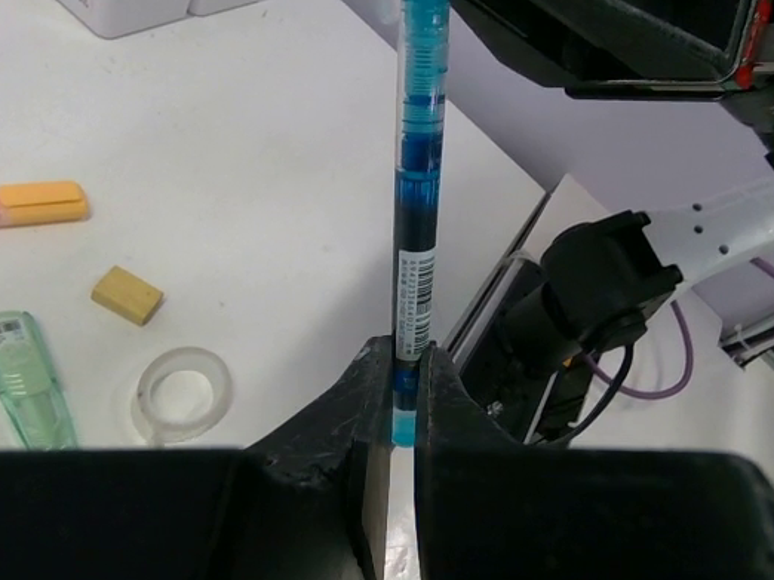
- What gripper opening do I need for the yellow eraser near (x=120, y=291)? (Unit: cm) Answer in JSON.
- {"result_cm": 2.4}
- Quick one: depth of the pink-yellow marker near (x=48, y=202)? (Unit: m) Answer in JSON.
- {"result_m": 0.335}
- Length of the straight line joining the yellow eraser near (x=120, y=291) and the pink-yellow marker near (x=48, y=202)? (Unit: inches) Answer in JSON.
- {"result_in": 2.7}
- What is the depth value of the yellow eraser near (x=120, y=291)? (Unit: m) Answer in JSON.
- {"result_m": 0.334}
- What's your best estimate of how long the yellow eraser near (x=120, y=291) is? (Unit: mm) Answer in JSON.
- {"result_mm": 34}
